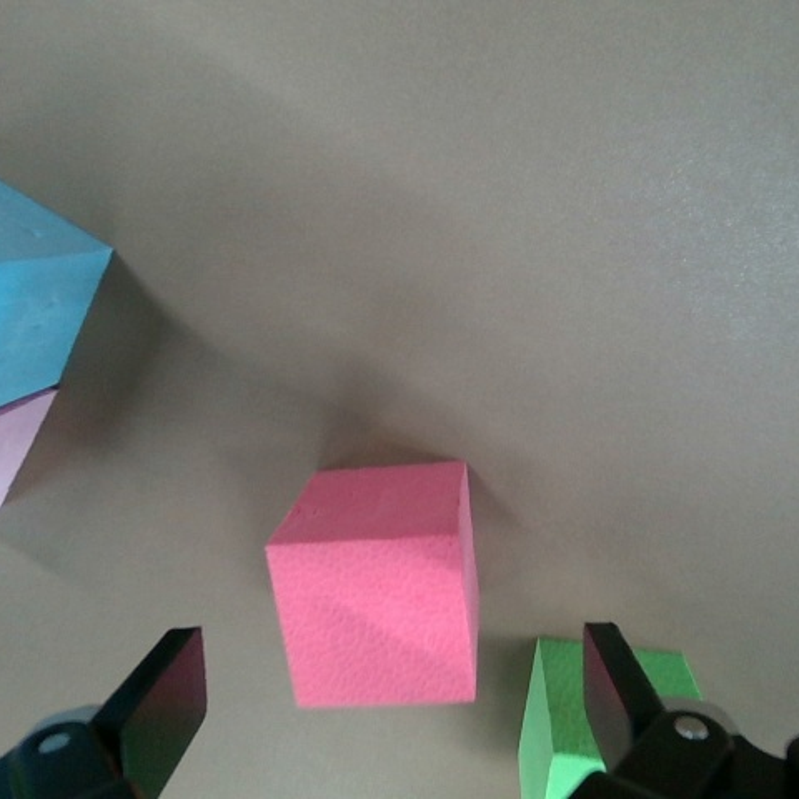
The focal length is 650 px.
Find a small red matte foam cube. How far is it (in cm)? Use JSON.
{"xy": [372, 550], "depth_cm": 18.5}
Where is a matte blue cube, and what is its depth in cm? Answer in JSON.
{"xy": [2, 275], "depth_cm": 17.7}
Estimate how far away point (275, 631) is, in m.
0.265
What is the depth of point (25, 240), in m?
0.193
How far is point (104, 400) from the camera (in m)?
0.241
